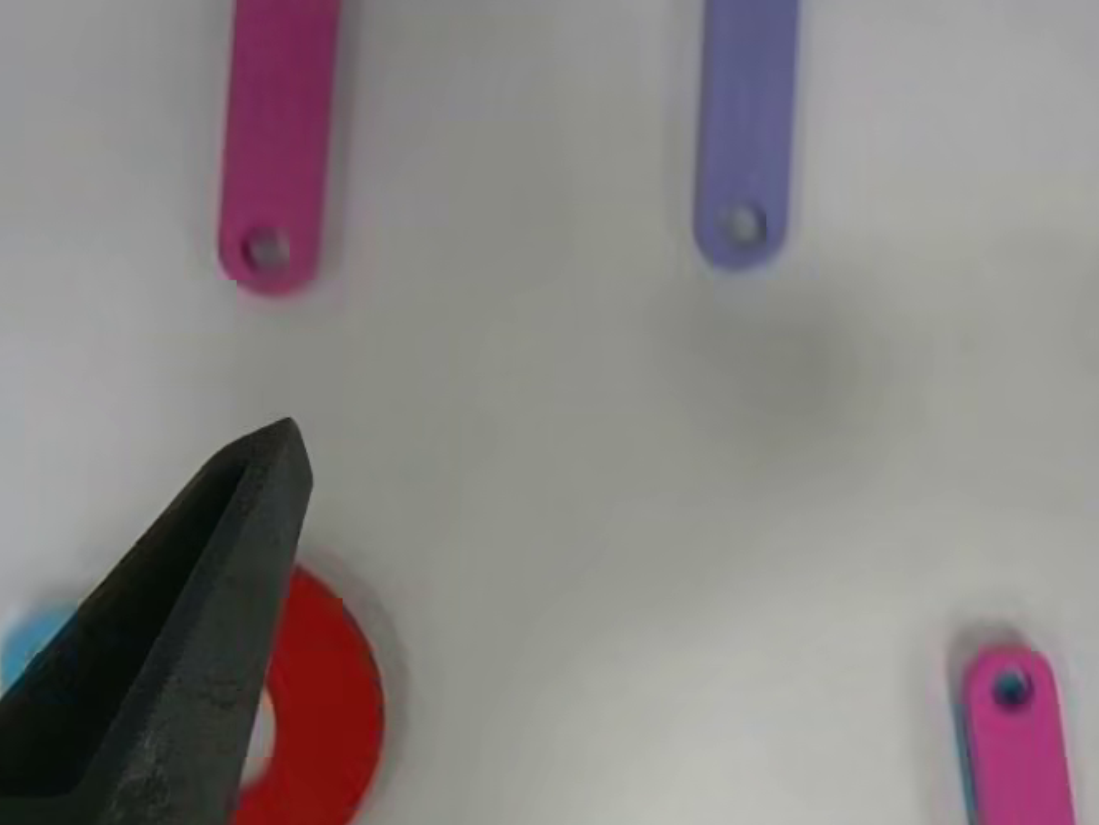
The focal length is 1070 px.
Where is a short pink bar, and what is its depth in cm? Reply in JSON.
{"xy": [277, 108], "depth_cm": 19.8}
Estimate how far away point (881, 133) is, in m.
0.225
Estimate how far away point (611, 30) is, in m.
0.216
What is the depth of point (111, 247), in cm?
20.5
